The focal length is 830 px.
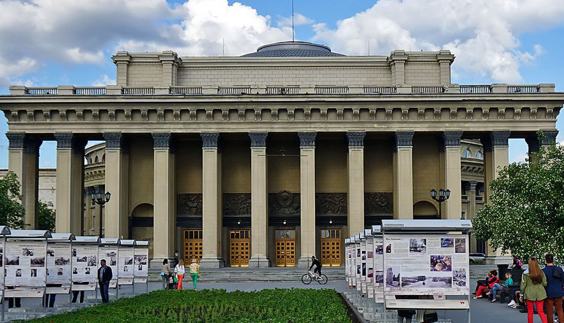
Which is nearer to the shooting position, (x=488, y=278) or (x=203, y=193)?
(x=488, y=278)

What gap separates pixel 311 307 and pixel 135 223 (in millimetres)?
40373

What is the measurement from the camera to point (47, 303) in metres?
26.3

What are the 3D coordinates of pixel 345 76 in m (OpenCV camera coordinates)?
(4.94, -6.59, 63.48)

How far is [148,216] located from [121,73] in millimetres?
11011

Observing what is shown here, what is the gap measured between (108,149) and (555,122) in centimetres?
3161

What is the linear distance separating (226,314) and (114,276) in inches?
437

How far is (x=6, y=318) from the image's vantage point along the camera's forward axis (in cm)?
2138

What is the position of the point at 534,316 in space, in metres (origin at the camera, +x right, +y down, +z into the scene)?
(6.93, 4.26, 22.73)

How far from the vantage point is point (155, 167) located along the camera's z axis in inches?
2301

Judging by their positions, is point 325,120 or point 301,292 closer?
point 301,292

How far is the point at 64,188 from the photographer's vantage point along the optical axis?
58.8m

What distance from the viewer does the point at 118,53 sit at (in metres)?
62.9

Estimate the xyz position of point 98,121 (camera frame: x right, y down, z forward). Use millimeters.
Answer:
(-12982, -2865, 59090)

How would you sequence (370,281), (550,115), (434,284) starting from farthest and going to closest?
(550,115) → (370,281) → (434,284)

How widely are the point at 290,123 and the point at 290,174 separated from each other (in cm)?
563

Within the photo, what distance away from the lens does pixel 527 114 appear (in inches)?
2269

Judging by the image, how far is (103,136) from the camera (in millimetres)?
59348

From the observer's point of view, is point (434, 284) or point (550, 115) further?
point (550, 115)

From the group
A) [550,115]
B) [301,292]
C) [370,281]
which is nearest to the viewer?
[370,281]

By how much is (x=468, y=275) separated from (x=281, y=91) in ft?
140

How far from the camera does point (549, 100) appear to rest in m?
57.0

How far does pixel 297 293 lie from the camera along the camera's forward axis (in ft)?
96.3
